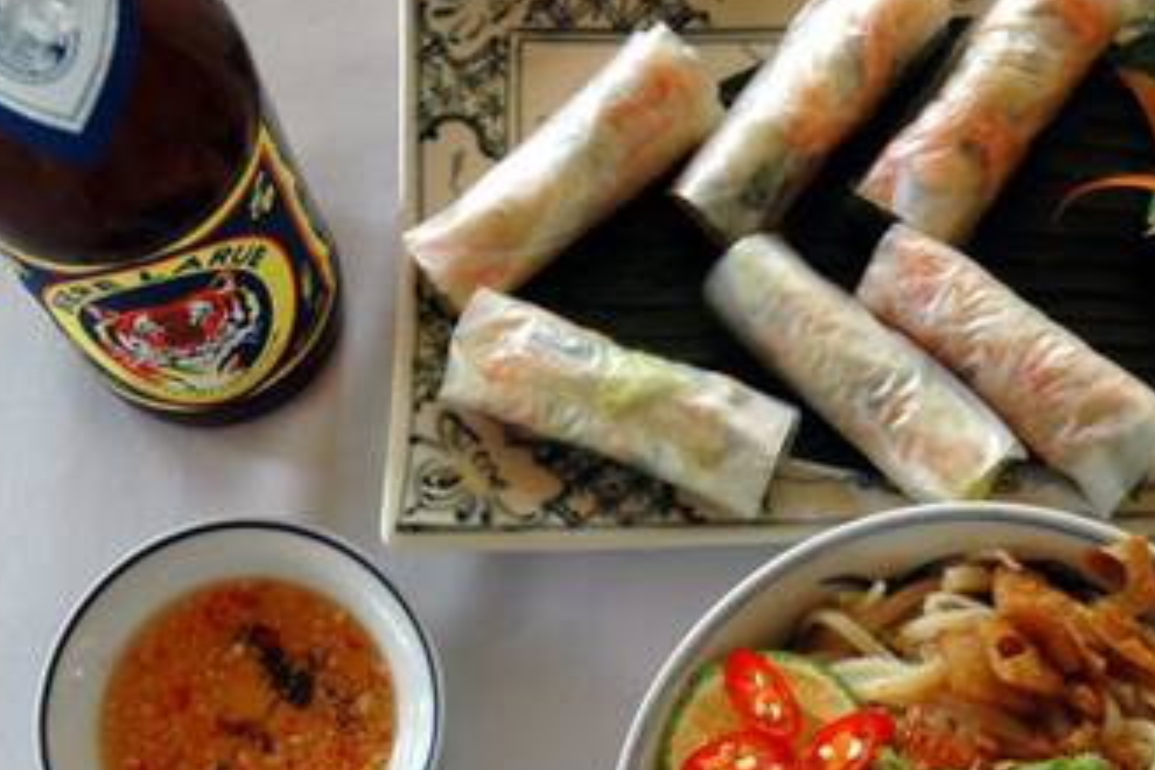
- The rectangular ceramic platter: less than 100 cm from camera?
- yep
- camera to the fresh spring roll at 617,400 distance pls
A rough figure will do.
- around 56 cm
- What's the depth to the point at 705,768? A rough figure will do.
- around 51 cm
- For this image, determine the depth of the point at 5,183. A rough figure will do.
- around 49 cm
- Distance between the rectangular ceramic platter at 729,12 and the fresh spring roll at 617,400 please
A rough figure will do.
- around 13 cm
